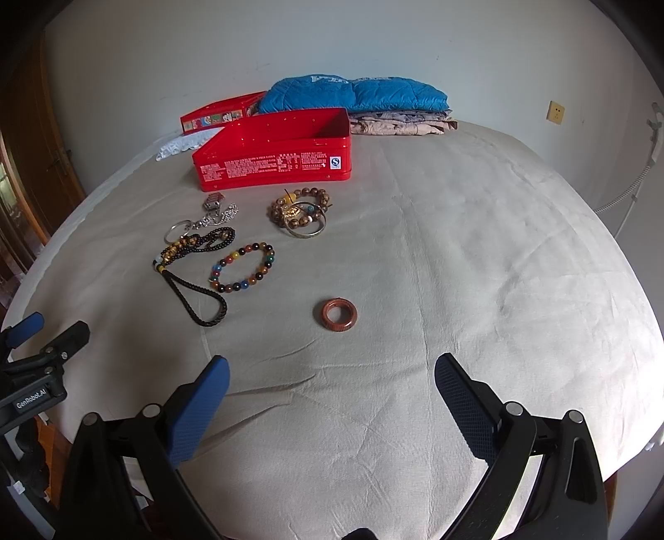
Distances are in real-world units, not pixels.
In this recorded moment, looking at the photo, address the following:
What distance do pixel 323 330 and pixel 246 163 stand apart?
0.281 m

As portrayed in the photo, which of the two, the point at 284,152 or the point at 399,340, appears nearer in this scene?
the point at 399,340

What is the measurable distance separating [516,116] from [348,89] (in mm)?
694

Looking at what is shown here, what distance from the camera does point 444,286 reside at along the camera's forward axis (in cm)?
22.5

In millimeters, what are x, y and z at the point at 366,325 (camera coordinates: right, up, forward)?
(28, -34, 203)

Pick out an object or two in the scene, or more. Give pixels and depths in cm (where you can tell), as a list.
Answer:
- silver bangle (301, 216)
- open red tin (276, 164): 34.0 cm
- watch (208, 216): 31.8 cm
- reddish-brown ring (340, 315)
- multicolour bead bracelet (243, 268)

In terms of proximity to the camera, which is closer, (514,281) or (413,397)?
(413,397)

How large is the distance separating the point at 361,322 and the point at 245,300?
105 millimetres

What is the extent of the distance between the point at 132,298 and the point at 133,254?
0.303 feet

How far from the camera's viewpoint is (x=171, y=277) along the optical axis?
244mm

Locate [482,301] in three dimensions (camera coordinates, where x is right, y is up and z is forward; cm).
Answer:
(14.4, -1.8, 21.3)

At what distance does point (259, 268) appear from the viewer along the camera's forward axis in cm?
24.1

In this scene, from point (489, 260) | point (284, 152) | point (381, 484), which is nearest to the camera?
point (381, 484)

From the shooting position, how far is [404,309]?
212 mm

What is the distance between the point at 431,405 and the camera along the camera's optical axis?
0.157 m

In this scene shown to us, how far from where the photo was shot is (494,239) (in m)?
0.269

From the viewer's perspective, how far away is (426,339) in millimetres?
191

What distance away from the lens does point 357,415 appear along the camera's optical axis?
15.7 cm
